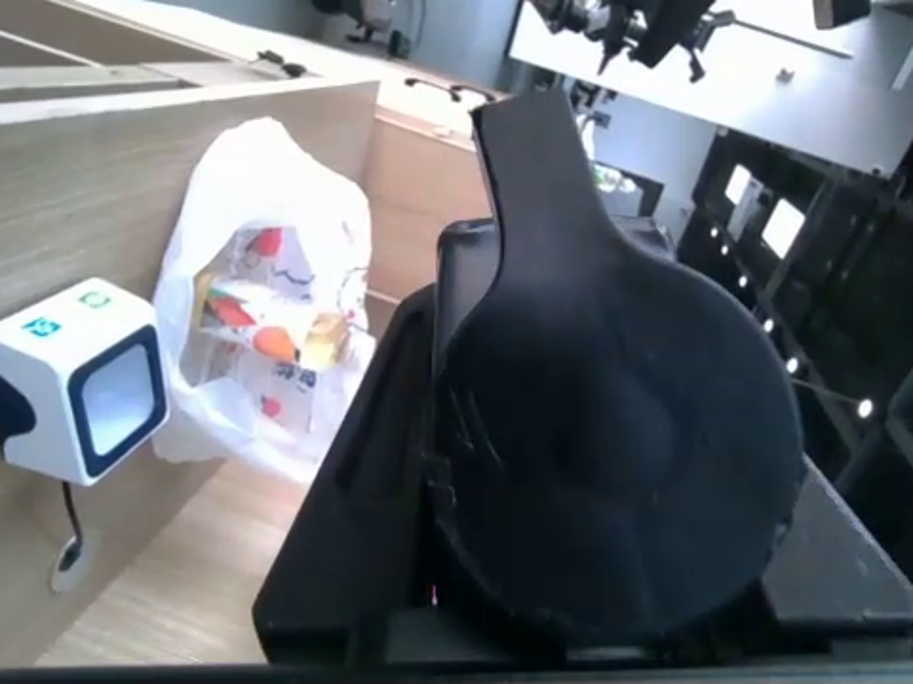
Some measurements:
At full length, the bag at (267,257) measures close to 338 mm.
